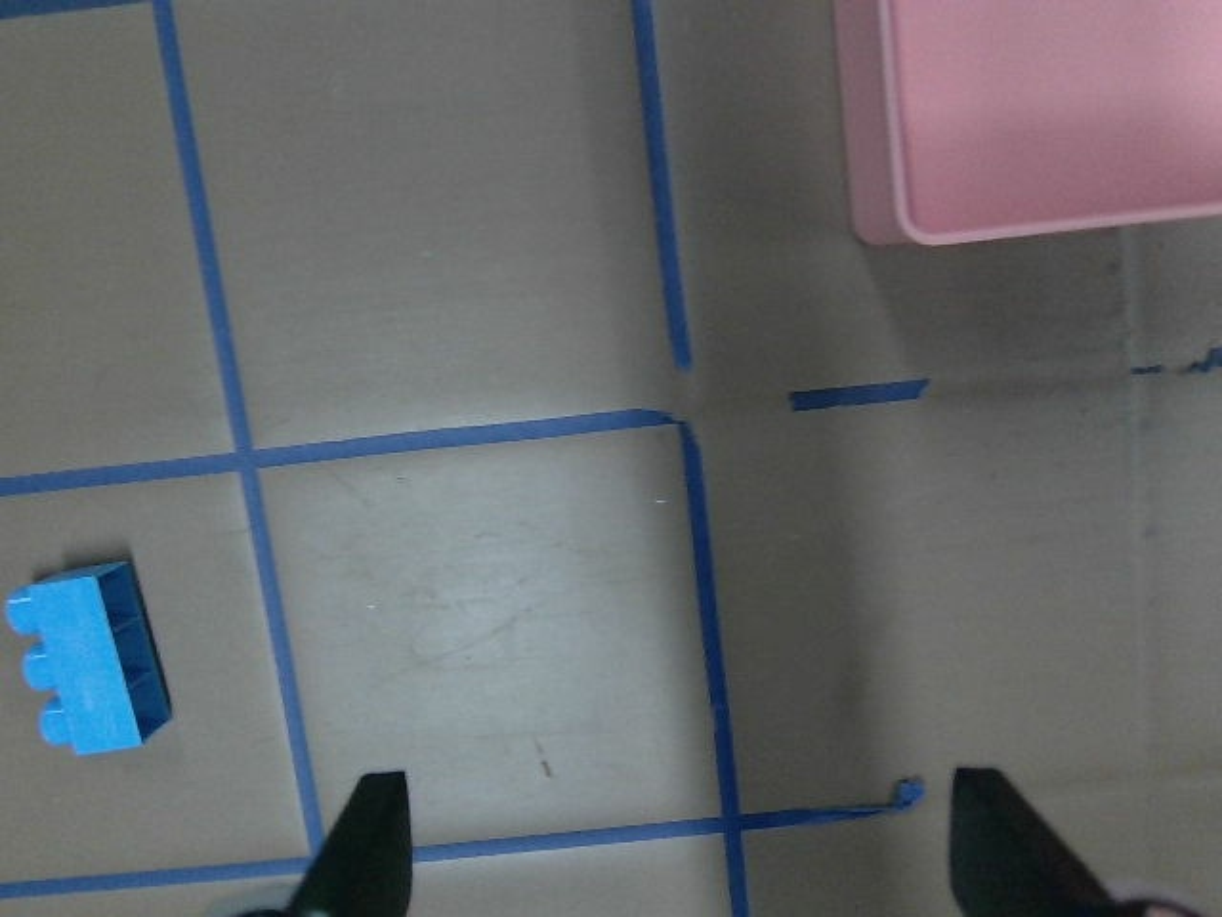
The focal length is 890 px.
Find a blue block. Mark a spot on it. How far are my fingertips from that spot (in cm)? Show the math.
Where the fingertips would meet: pixel (684, 779), depth ≈ 16.0 cm
Blue block: pixel (88, 660), depth ≈ 46.4 cm
Forward = object depth − fingertip depth = 46.4 − 16.0 = 30.4 cm
Right of the fingertips ≈ -28.9 cm
Down from the fingertips ≈ 4.7 cm
Total distance = √(forward² + right² + down²) = √(30.4² + (-28.9)² + 4.7²) = 42.2 cm
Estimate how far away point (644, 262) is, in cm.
46.3
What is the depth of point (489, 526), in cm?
48.4
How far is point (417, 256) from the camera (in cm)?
46.2
